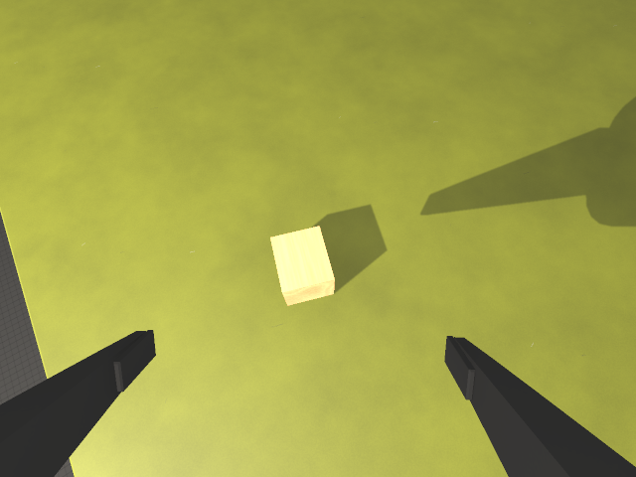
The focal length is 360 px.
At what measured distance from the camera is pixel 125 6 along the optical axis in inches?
14.32

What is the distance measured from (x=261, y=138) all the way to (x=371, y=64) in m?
0.124

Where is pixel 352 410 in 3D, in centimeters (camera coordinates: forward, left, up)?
(20.6, -2.0, -9.9)

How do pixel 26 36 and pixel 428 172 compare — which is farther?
pixel 26 36

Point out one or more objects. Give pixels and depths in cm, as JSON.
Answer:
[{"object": "block", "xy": [303, 265], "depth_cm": 21.1}]

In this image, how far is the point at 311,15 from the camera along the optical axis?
35.1cm

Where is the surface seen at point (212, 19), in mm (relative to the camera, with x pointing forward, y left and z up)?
(352, 103, 213)

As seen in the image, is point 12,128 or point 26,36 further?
point 26,36

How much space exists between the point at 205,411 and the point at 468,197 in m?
0.225

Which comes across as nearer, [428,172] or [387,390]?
[387,390]

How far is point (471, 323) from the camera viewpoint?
8.86 inches

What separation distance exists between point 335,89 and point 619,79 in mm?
244

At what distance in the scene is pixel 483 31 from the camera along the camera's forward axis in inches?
13.24

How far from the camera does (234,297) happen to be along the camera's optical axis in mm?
236

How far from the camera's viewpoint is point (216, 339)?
22.5 centimetres

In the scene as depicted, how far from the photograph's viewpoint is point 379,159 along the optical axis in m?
0.279

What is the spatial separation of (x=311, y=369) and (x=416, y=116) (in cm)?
21.3

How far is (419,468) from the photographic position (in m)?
0.194
